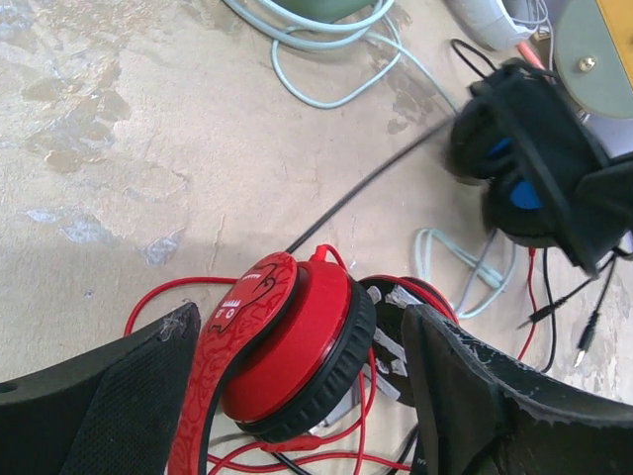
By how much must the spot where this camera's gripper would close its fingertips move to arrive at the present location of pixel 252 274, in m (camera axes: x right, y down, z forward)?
(-0.028, -0.009, 0.056)

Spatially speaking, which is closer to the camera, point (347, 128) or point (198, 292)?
point (198, 292)

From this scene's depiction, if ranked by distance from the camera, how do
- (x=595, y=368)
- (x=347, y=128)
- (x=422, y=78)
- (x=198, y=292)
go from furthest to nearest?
1. (x=595, y=368)
2. (x=422, y=78)
3. (x=347, y=128)
4. (x=198, y=292)

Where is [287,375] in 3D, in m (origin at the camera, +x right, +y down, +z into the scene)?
(-0.011, 0.055, 0.168)

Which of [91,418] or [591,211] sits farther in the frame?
[591,211]

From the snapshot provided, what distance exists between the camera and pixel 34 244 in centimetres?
19.6

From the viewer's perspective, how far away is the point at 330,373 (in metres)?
0.171

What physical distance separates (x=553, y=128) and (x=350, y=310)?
0.194 metres

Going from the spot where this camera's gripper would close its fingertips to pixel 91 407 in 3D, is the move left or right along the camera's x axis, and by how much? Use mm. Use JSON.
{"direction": "left", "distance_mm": 40}

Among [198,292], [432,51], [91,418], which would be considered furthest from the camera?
[432,51]

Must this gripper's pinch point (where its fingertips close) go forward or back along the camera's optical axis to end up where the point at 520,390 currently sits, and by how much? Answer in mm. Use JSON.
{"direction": "back", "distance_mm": 66}

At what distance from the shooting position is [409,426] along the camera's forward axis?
29.9 centimetres

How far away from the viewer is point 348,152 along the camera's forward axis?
13.42 inches

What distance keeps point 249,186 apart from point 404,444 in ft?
0.675

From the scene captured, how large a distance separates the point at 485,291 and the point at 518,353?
0.072m

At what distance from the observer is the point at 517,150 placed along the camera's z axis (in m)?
0.277

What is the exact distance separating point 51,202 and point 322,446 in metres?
0.199

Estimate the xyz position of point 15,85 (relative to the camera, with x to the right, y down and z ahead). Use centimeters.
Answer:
(-14.6, -7.3, 21.0)

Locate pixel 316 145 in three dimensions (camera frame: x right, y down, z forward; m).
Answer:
(0.001, -0.069, 0.321)

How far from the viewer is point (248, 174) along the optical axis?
277 mm

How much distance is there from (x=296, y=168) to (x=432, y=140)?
0.601ft

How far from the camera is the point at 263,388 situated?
170 mm

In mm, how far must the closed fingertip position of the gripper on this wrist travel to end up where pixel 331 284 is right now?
40

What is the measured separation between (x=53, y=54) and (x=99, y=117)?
38mm

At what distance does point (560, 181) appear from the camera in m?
0.268

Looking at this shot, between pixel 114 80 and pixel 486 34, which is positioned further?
pixel 486 34

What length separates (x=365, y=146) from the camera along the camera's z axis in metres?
0.356
